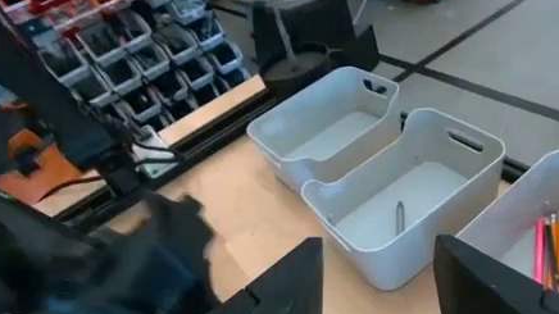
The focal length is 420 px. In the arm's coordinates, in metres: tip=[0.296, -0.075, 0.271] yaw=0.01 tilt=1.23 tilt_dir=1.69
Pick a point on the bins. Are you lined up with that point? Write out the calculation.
Bins: pixel (407, 210)
Spot straight below the gripper: below the picture
Offset right in the picture: about -0.009 m
Offset up in the picture: about 0.284 m
Picture right, in the arm's axes = (cos(yaw), sin(yaw)) = (cos(0.01), sin(0.01)) = (1.000, 0.010)
Picture up, in the arm's axes = (-sin(yaw), cos(yaw)) = (-0.010, 1.000)
Move = offset right * picture right + offset up * picture up = -0.009 * (1.000, 0.010) + 0.284 * (-0.010, 1.000) = (-0.012, 0.284) m
Target = tip + move = (0.296, -0.075) + (-0.012, 0.284) = (0.284, 0.209) m
Length of the move = sqrt((-0.012)^2 + 0.284^2) = 0.284 m
Lined up (within 0.02 m)? 0.284 >= 0.02, so no
